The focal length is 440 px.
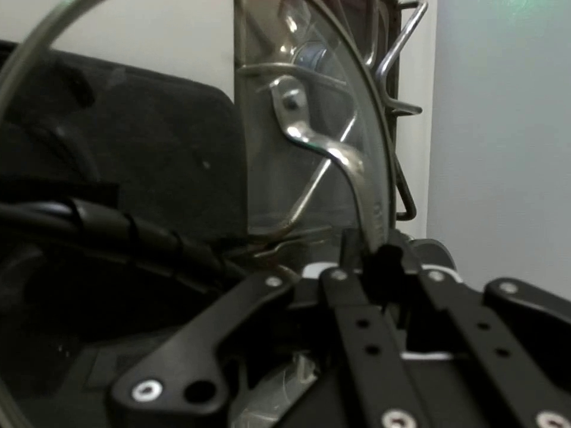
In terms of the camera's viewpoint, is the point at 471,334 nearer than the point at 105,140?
Yes

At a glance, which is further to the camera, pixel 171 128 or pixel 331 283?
pixel 171 128

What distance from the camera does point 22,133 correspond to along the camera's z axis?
16.6 centimetres

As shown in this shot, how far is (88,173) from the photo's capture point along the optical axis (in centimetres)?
18.9

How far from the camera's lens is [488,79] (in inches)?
18.54

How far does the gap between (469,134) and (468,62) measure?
0.08m

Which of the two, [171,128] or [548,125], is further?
[548,125]

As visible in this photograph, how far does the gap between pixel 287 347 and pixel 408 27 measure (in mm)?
343

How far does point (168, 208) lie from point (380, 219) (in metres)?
0.12

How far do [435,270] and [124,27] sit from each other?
171mm

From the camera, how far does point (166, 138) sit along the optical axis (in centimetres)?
21.9

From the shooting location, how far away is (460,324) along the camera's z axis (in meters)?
0.10

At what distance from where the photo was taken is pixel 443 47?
490 millimetres

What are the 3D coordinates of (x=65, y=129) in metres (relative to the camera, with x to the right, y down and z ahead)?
(-0.090, -0.035, 0.181)

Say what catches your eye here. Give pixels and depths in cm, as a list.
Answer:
- mat [156, 137]: 21.5 cm

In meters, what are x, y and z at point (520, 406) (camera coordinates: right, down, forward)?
(0.040, 0.033, 0.074)

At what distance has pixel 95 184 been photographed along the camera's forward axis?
0.627ft

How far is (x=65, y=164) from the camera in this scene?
18.0cm
